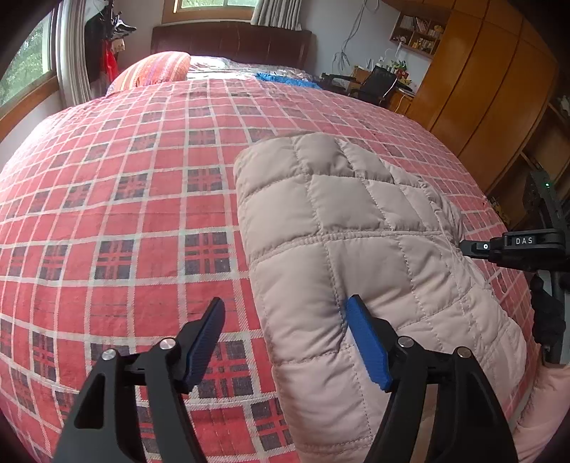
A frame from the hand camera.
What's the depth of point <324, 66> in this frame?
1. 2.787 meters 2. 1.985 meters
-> 2
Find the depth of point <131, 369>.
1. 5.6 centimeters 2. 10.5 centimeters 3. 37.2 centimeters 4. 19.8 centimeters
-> 1
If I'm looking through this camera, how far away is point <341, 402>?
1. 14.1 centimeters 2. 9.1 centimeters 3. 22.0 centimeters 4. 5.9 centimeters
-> 2
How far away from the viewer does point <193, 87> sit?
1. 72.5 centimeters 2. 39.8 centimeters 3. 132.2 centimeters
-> 2
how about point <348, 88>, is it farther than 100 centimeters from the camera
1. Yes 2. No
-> 1
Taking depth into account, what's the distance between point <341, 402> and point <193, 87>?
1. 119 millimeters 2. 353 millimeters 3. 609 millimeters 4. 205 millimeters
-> 3
